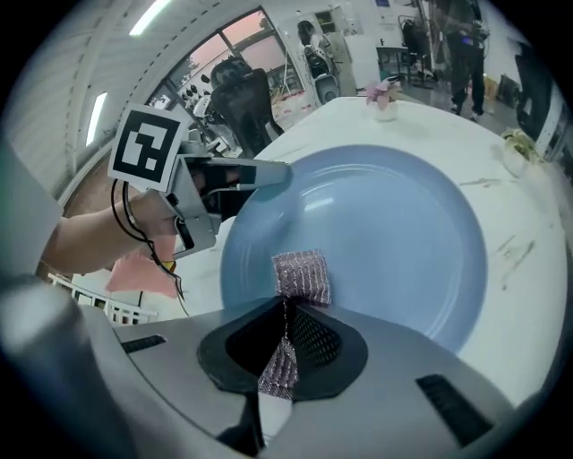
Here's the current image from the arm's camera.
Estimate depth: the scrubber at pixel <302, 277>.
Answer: Roughly 107 millimetres.
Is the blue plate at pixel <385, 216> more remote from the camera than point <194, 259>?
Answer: No
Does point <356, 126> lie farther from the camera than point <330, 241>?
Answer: Yes
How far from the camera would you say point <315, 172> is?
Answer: Close to 176 millimetres.
